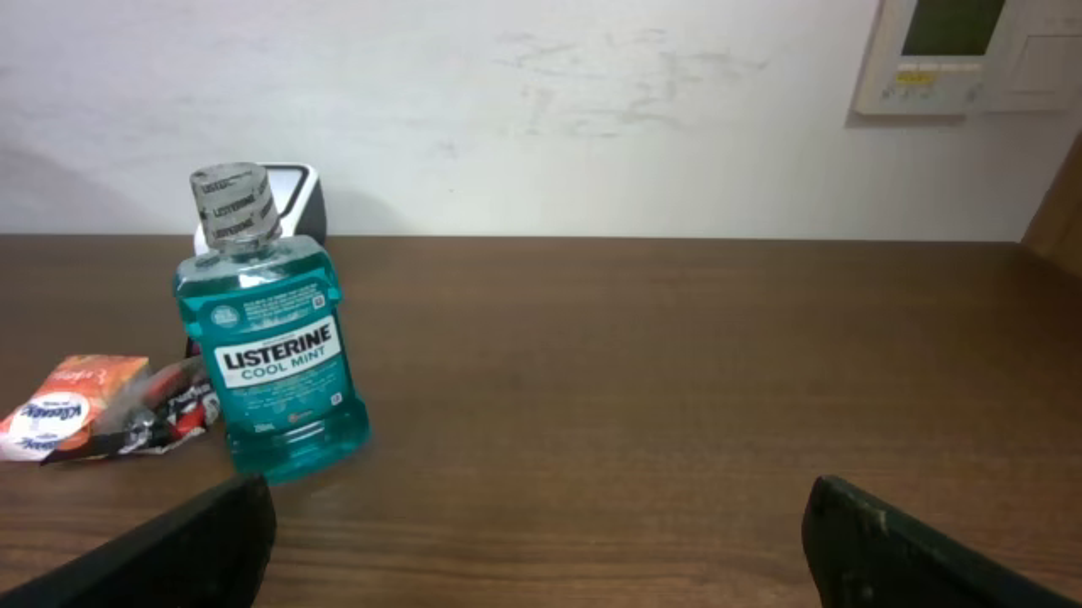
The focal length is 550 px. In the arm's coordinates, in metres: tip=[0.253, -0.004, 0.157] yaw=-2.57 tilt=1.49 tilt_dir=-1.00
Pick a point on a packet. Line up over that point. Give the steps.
Packet: pixel (88, 380)
Going straight down, the gripper lands: below the image
Gap right in the image ≈ -0.263 m
Gap up in the image ≈ 0.187 m
Image right, in the arm's axes = (cos(yaw), sin(yaw)) = (cos(-2.57), sin(-2.57)) = (-0.841, -0.541)
Image up, in the arm's axes = (-sin(yaw), cos(yaw)) = (0.541, -0.841)
Move = gap right * image right + gap up * image up = -0.263 * (-0.841, -0.541) + 0.187 * (0.541, -0.841) = (0.322, -0.015) m
Target = tip + move = (0.253, -0.004) + (0.322, -0.015) = (0.575, -0.019) m
Length of the move = sqrt(0.322^2 + (-0.015)^2) = 0.322 m
Lined up to begin with (within 0.02 m)? 0.322 >= 0.02, so no
